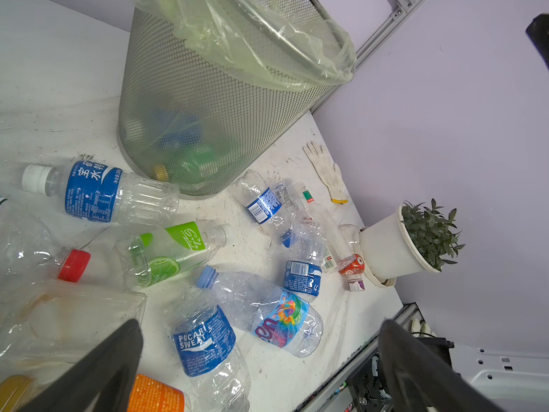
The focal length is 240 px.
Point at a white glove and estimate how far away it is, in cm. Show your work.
Pixel: (328, 170)
Edges: (311, 141), (345, 203)
Size in the image = √((345 - 311)² + (203 - 141)²) = 71 px
Real size ≈ 21.4 cm
Depth = focal length · real size / size in the image = 240 · 21.4 / 71 = 72.3 cm
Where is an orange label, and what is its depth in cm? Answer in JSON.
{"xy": [153, 397], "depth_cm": 22.3}
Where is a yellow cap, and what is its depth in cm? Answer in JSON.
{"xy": [14, 392], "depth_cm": 18.5}
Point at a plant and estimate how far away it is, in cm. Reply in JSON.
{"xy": [427, 226], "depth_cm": 54.6}
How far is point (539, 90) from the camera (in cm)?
51.7
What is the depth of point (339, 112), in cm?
87.5
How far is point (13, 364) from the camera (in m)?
0.197
